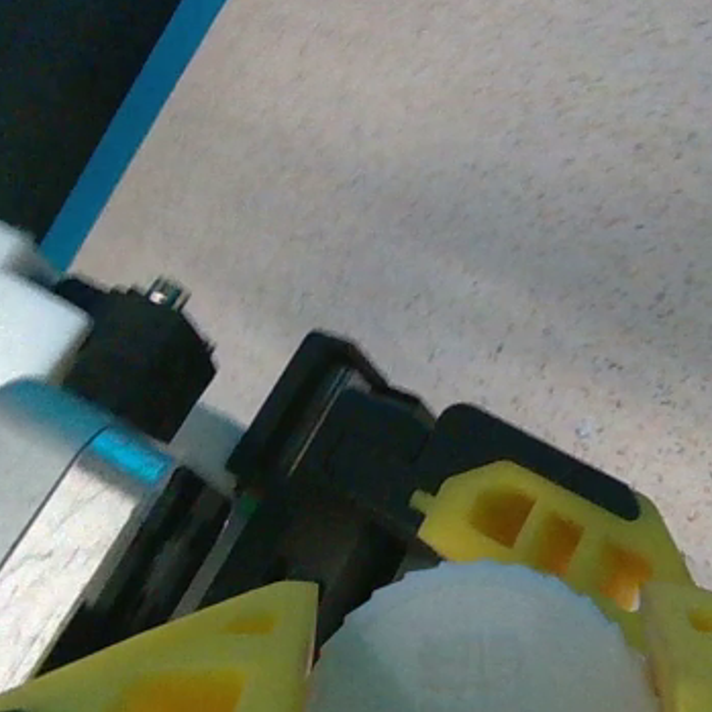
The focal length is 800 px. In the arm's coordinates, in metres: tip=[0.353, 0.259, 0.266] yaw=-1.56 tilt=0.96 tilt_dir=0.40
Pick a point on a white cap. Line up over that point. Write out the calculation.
White cap: pixel (480, 688)
Spot straight below the gripper: (484, 625)
Gap right in the image ≈ 0.007 m
Gap up in the image ≈ -0.007 m
Image right, in the arm's axes = (cos(yaw), sin(yaw)) = (cos(-1.56), sin(-1.56)) = (0.011, -1.000)
Image up, in the arm's axes = (-sin(yaw), cos(yaw)) = (1.000, 0.011)
Move = gap right · image right + gap up · image up = 0.007 · (0.011, -1.000) + (-0.007) · (1.000, 0.011) = (-0.007, -0.007) m
New position = tip + move = (0.353, 0.259) + (-0.007, -0.007) = (0.346, 0.252) m
Length of the move = √((-0.007)² + (-0.007)²) = 0.010 m
Lined up before moving (within 0.02 m)? 0.010 < 0.02, so yes
